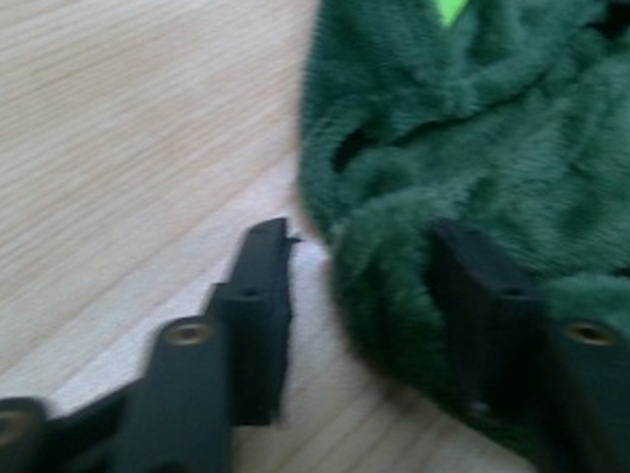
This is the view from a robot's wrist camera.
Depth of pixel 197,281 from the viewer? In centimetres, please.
About 11.1 cm
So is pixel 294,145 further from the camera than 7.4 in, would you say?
No
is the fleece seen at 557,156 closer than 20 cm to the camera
Yes
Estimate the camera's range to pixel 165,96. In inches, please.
About 5.0 in
